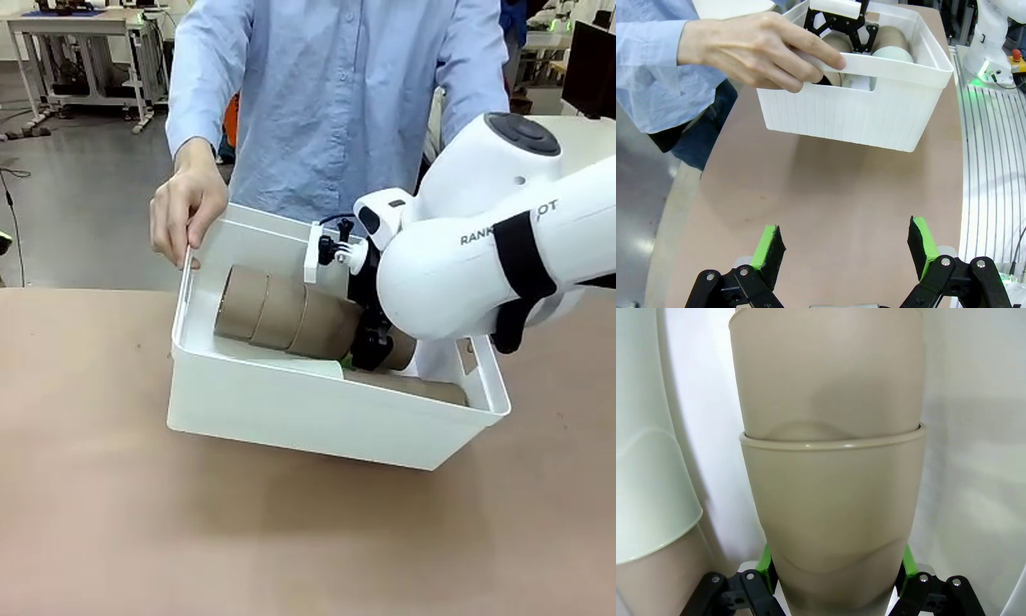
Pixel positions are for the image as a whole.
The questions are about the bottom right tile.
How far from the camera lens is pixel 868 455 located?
6.1 cm

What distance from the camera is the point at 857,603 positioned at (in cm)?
8.9

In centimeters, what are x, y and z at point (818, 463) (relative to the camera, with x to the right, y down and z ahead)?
(-0.1, -0.2, 6.1)

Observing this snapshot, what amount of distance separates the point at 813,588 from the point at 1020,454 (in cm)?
16.2

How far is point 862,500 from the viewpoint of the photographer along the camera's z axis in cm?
6.6

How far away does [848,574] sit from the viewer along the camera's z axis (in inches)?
3.15

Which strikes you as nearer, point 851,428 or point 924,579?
point 851,428

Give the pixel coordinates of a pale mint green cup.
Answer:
(644,488)

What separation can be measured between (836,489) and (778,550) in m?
0.039

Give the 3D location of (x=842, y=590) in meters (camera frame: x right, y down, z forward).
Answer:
(0.009, 0.049, 0.084)

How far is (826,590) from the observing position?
0.278ft

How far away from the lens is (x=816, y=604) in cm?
9.0

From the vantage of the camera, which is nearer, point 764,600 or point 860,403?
point 860,403

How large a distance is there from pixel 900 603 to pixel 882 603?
28 mm

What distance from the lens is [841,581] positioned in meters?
0.082

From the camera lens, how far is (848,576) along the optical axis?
0.081 meters

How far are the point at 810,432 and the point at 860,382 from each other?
0.061 ft
